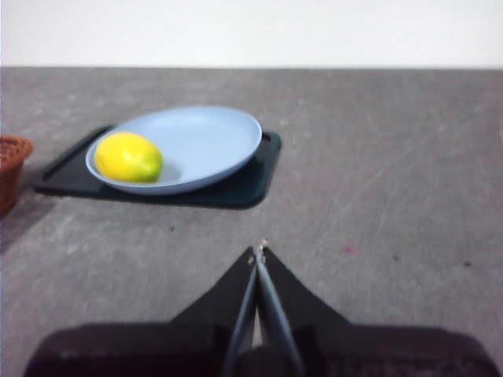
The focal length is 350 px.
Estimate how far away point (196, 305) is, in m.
0.087
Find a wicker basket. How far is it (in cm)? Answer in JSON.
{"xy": [14, 147], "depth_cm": 35.9}
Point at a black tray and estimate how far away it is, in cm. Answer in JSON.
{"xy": [65, 177], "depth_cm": 40.9}
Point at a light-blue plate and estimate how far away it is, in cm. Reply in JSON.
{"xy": [205, 143], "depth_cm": 44.7}
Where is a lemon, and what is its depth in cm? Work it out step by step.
Position in the image: (126, 157)
Edges: (124, 181), (132, 133)
Size in pixels = sqrt((132 - 124)**2 + (181 - 133)**2) = 49 px
Physical size ~ 5.2 cm
Distance from the camera = focal length * physical size / size in pixels = 350 * 5.2 / 49 = 37.1 cm
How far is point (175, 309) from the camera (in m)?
0.256
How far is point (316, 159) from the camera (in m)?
0.425
